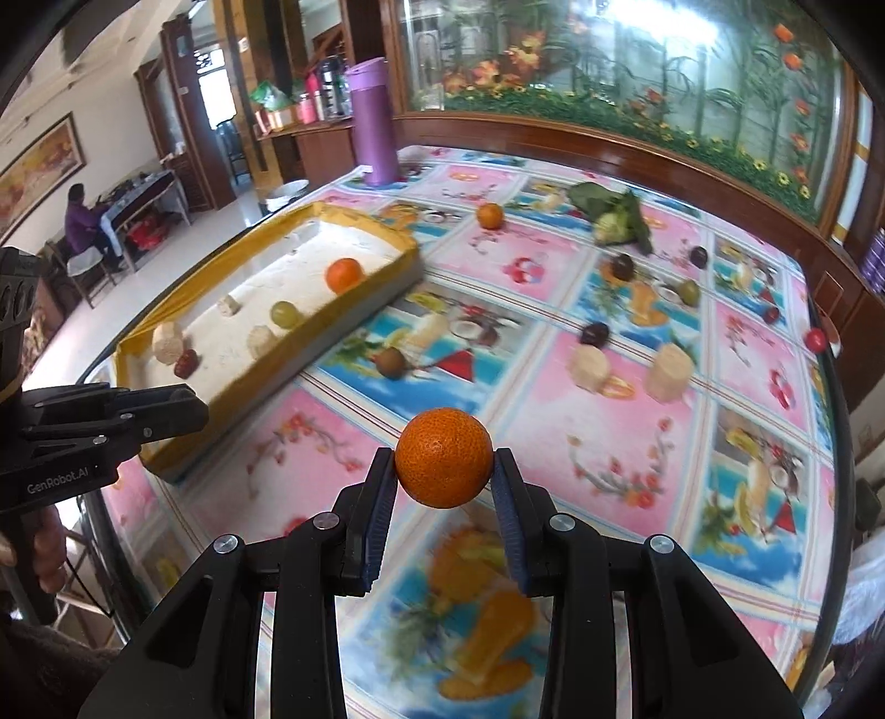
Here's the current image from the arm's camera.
width of the orange at pixel x=443, y=450	3.3 cm
farther one between the orange at pixel x=443, y=450 and the tall purple bottle at pixel x=373, y=125	The tall purple bottle
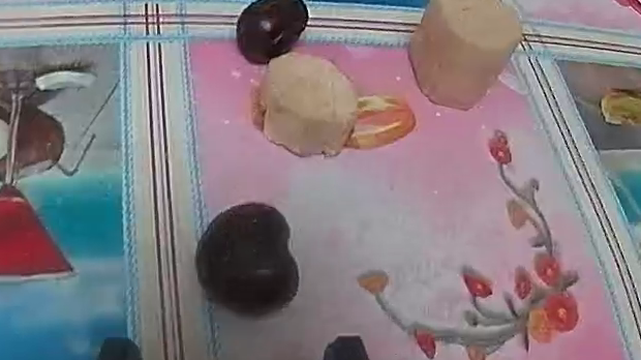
width of the dark fruit at pixel x=247, y=270	2.2 cm
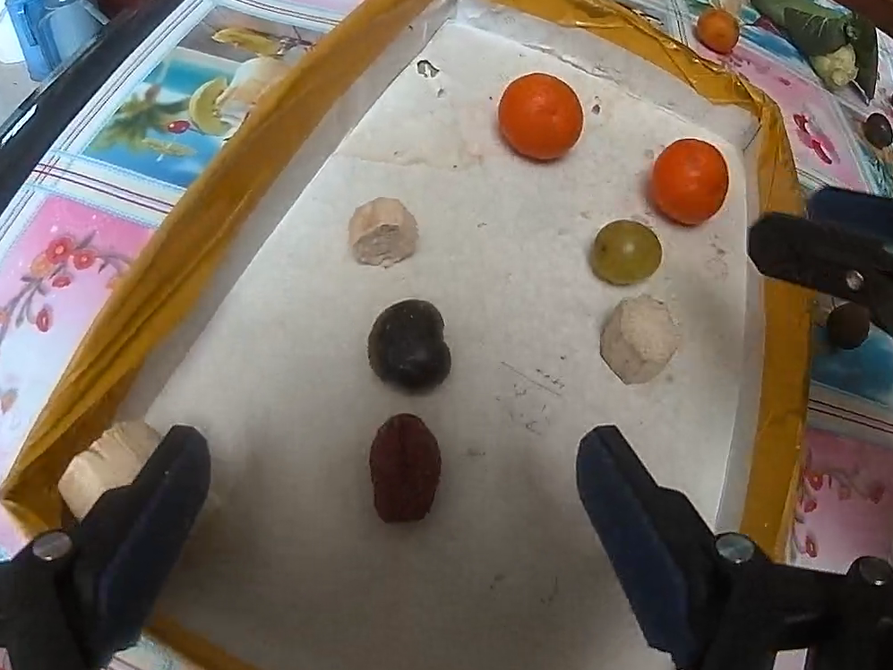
width of the dark brown round fruit at pixel x=407, y=449	1.9 cm
